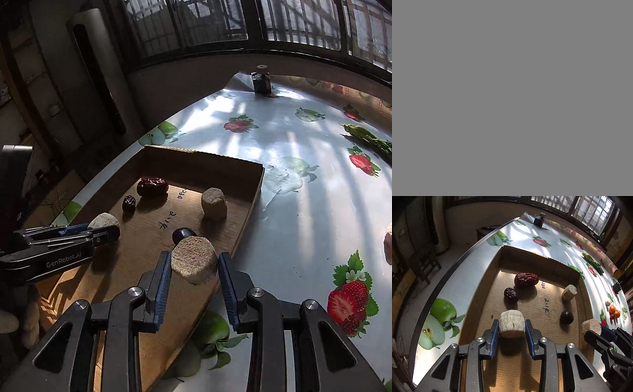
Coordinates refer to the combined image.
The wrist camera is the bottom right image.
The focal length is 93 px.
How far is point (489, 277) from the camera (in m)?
0.15
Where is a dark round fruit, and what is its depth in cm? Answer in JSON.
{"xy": [566, 316], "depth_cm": 13.5}
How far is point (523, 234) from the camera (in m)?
0.30
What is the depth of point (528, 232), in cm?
31.7
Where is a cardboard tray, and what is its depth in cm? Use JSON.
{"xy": [586, 300], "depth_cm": 15.1}
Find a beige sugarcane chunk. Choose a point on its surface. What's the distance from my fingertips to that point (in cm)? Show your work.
Where the fingertips would meet: pixel (511, 321), depth ≈ 13.1 cm
Beige sugarcane chunk: pixel (512, 323), depth ≈ 10.2 cm
Forward = object depth - fingertip depth = 10.2 - 13.1 = -2.9 cm
Right of the fingertips ≈ 0.0 cm
Down from the fingertips ≈ -0.5 cm
Total distance = sqrt(forward^2 + right^2 + down^2) = sqrt((-2.9)^2 + 0.0^2 + (-0.5)^2) = 2.9 cm
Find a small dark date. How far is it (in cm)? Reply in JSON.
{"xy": [511, 293], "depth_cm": 14.2}
